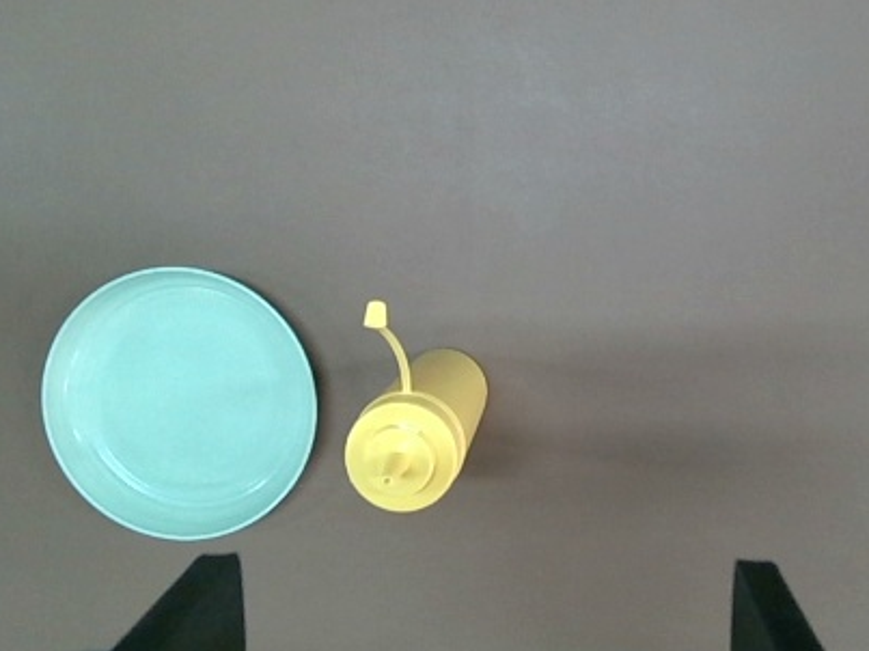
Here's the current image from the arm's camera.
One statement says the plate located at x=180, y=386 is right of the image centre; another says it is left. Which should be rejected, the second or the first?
the first
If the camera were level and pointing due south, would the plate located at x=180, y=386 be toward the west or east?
east
